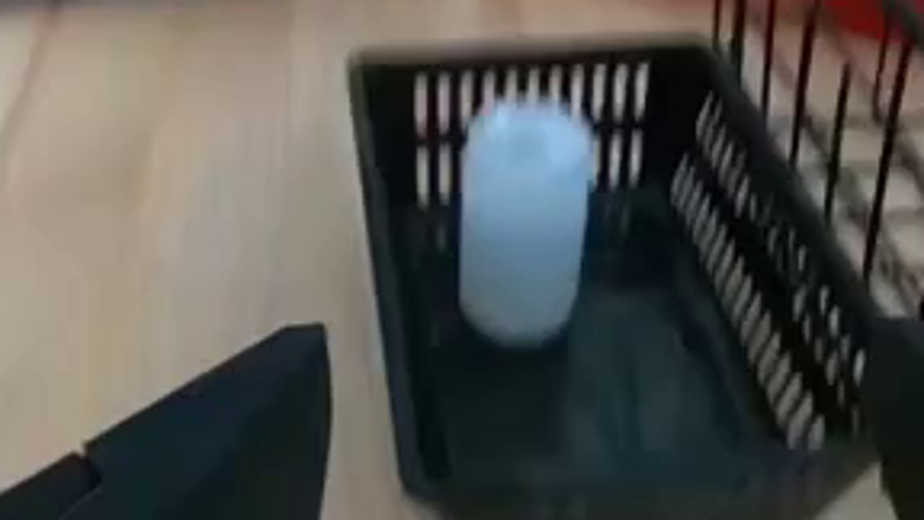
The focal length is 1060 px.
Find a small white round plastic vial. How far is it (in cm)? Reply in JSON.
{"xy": [530, 146], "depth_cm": 26.6}
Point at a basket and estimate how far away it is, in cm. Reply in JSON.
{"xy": [652, 434], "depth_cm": 27.3}
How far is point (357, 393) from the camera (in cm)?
28.2
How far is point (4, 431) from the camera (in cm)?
26.7
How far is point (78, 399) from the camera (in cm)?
27.6
